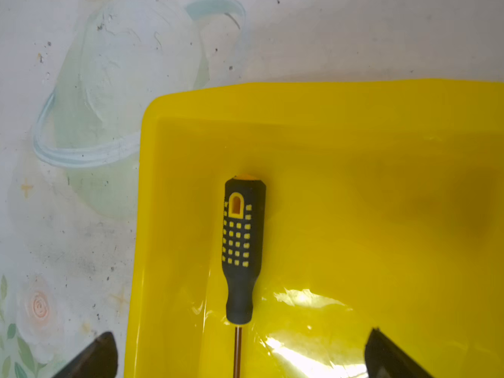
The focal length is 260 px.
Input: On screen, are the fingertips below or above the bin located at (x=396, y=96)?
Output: Below.
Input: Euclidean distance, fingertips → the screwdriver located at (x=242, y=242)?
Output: 6.7 centimetres.
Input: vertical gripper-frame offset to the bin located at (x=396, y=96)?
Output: Up by 7.5 centimetres.
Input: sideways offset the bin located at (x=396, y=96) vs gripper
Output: Right by 6.0 centimetres.
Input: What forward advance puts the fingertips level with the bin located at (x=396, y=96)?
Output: 4.4 centimetres.
